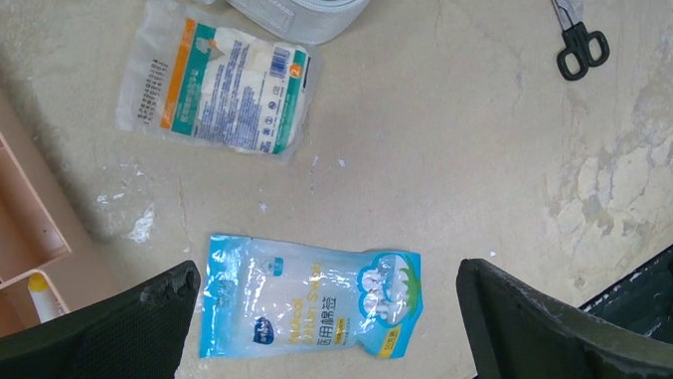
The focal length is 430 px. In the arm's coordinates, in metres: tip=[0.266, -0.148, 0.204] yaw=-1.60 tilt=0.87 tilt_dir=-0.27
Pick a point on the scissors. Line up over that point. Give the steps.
Scissors: pixel (579, 38)
Spot straight below the gripper: (276, 230)
Error right in the picture ≈ 0.285 m
Error up in the picture ≈ 0.182 m
Picture right, in the arm's axes = (cos(yaw), sin(yaw)) = (cos(-1.60), sin(-1.60)) = (-0.029, -1.000)
Picture up, in the arm's axes = (-sin(yaw), cos(yaw)) = (1.000, -0.029)
Move = error right · picture right + error up · picture up = 0.285 · (-0.029, -1.000) + 0.182 · (1.000, -0.029) = (0.174, -0.290) m
New position = tip + move = (0.266, -0.148) + (0.174, -0.290) = (0.440, -0.438) m
Length of the move = √(0.174² + (-0.290)²) = 0.338 m
Already lined up (within 0.02 m)? 0.338 ≥ 0.02, so no
